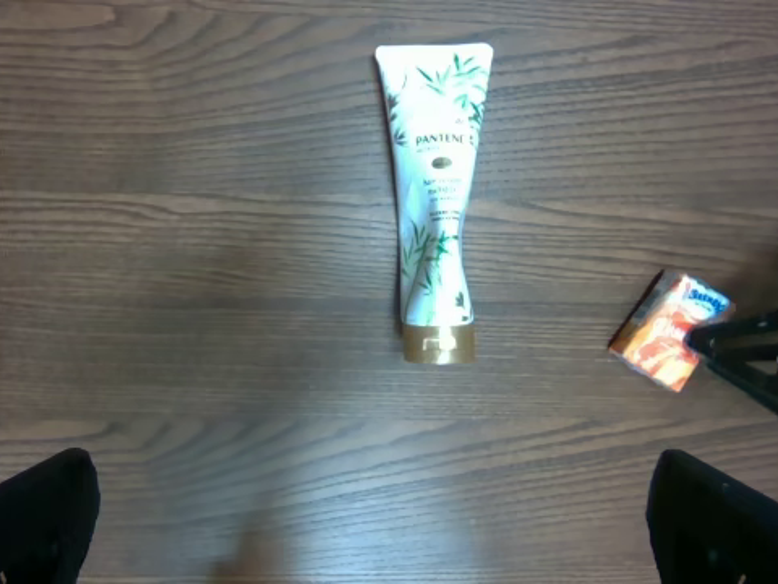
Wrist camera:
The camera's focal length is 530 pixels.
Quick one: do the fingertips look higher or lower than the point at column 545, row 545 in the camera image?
higher
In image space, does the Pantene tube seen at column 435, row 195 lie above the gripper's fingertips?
yes
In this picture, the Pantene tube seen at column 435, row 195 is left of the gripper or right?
right
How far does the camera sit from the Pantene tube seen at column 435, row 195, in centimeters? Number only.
34.1
